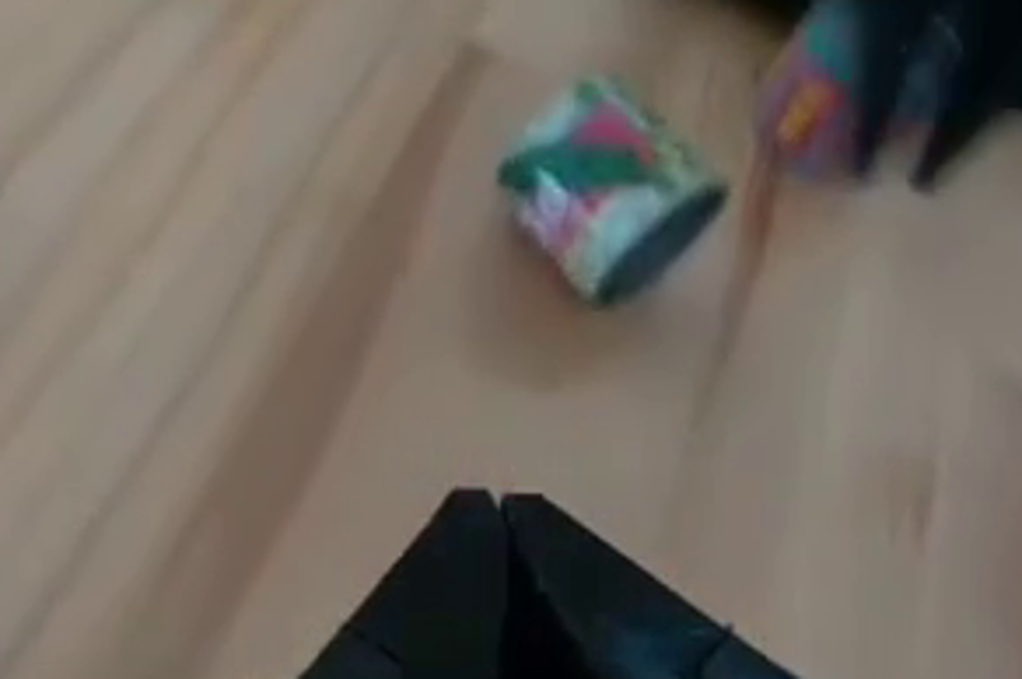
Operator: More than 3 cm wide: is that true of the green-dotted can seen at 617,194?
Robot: Yep
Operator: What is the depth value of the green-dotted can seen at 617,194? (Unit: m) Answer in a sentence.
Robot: Seen from the camera, the green-dotted can seen at 617,194 lies at a depth of 0.384 m.
